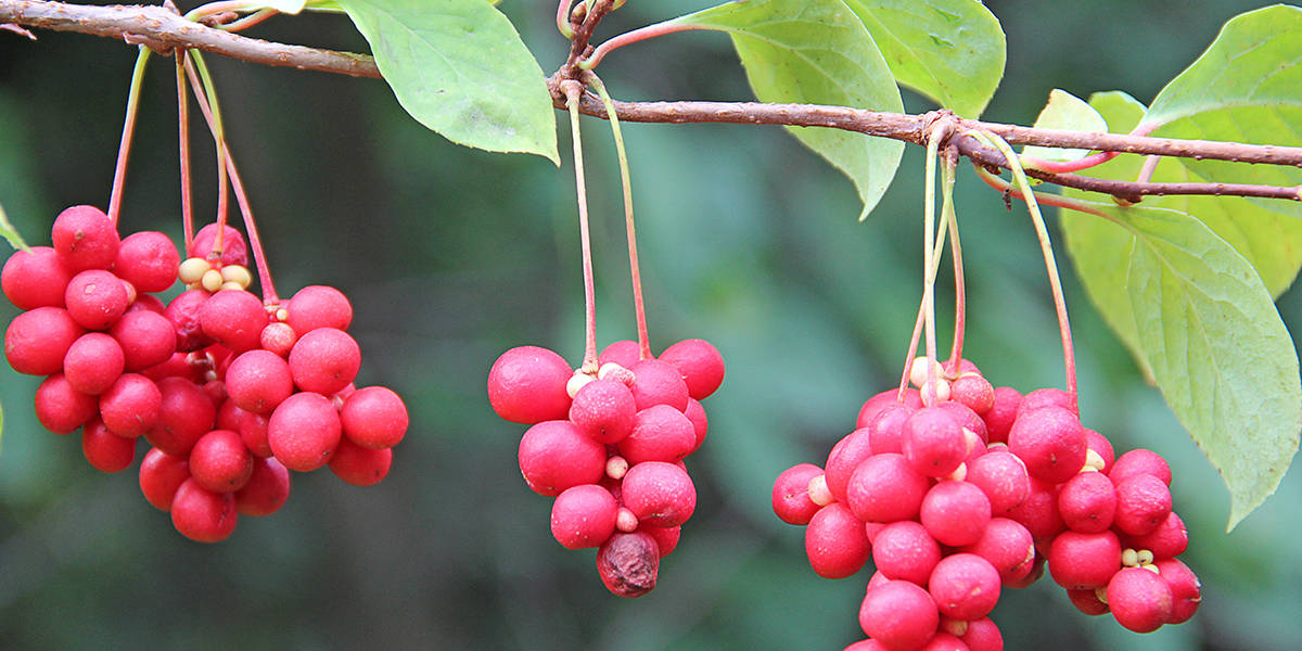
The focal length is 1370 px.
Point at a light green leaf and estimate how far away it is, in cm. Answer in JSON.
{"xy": [1068, 119], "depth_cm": 19.8}
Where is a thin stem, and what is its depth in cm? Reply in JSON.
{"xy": [626, 216], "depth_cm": 18.2}
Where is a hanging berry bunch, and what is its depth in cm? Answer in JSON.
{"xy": [610, 425], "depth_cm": 15.3}
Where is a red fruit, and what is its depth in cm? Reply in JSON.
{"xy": [885, 489], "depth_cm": 14.7}
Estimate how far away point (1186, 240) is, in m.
0.18
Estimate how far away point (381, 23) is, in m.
0.17
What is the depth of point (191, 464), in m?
0.18
